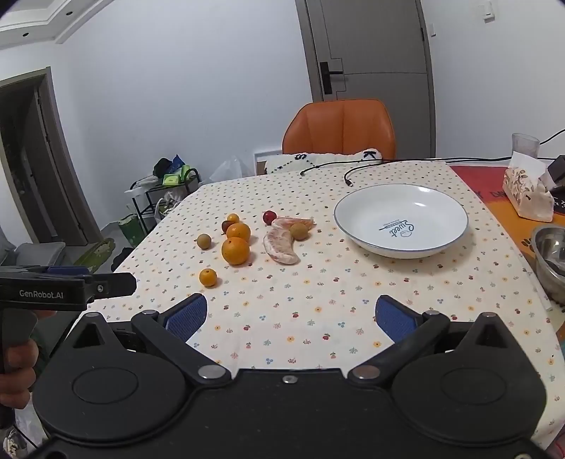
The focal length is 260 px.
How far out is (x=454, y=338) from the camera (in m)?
0.07

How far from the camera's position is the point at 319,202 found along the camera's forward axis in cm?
52.3

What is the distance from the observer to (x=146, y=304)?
13.18 inches

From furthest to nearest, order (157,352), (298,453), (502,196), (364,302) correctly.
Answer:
(502,196) > (364,302) > (157,352) > (298,453)

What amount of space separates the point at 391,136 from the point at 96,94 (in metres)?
2.58

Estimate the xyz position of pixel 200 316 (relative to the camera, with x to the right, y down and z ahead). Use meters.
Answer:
(-0.044, 0.040, 0.118)

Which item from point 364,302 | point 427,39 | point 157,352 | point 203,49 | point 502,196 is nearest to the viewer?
point 157,352

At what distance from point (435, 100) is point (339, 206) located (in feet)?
5.60

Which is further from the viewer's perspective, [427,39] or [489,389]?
[427,39]

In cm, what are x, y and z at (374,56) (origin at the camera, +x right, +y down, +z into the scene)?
(57.5, -121.3, 144.8)

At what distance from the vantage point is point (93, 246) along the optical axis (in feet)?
7.48

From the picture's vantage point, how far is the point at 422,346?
0.215 ft

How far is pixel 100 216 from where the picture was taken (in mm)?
2366

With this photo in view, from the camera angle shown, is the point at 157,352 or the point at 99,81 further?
the point at 99,81

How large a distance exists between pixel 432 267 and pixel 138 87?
241.3 centimetres

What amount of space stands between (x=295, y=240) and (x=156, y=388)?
0.38m

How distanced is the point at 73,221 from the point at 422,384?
3275mm

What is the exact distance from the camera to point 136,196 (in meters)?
1.97

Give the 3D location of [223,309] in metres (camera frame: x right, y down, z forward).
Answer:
(-0.083, 0.095, 0.311)

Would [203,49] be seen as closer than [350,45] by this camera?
No

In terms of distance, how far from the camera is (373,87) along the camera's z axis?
1.57 m

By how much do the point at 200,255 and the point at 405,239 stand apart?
0.33 meters

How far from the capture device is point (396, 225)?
0.40m
